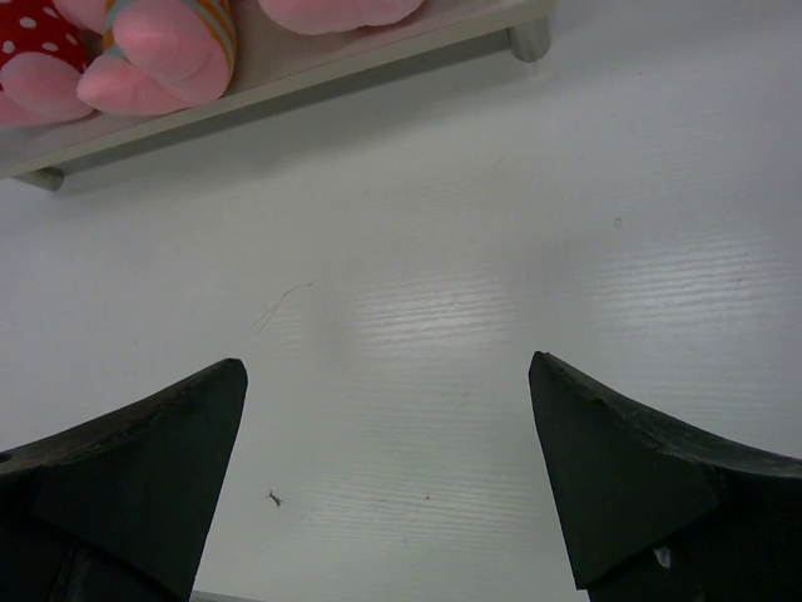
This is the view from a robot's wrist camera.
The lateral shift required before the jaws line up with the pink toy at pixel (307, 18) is 4.2 centimeters left.
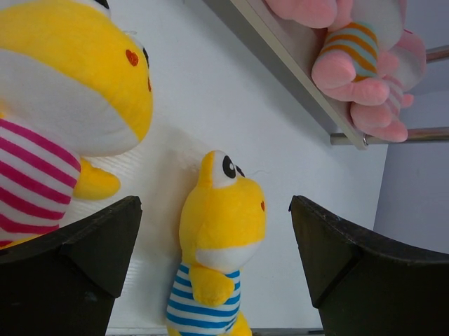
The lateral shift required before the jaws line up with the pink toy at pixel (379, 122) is 22.9 centimeters right.
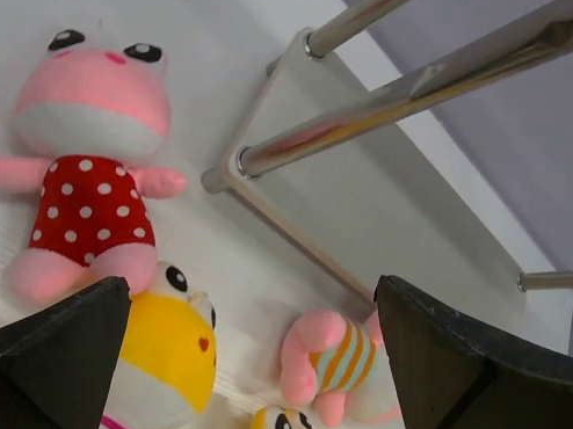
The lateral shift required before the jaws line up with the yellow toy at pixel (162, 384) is 6.6 centimeters left.
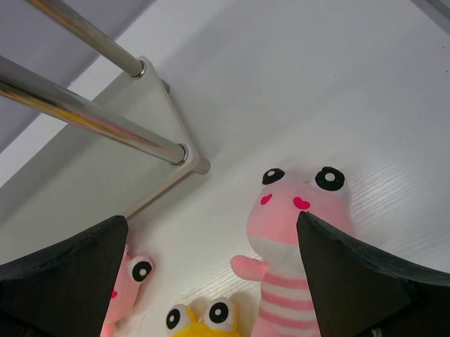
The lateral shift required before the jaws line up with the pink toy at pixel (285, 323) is 6.7 centimeters right.
